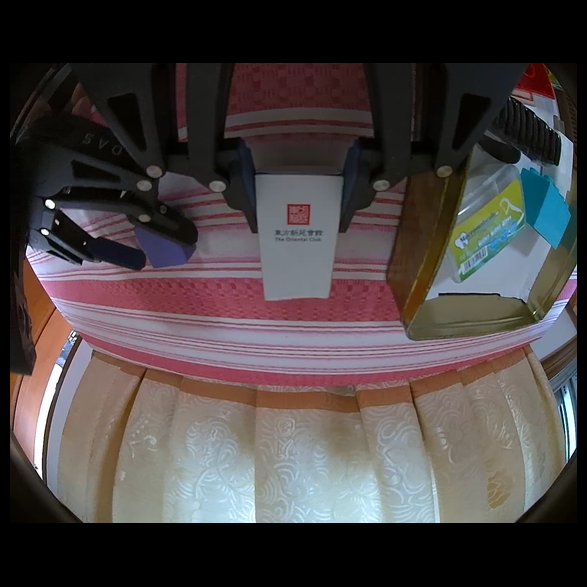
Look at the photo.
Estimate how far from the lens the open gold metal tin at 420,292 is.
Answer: Roughly 101 mm.
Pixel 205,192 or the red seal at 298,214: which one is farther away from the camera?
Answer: I'd go with pixel 205,192.
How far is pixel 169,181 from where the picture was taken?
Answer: Estimated at 117 mm.
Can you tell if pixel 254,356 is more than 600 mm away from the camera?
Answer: nope
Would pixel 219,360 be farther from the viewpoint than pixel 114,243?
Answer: yep
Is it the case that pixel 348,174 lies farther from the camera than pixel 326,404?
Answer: nope
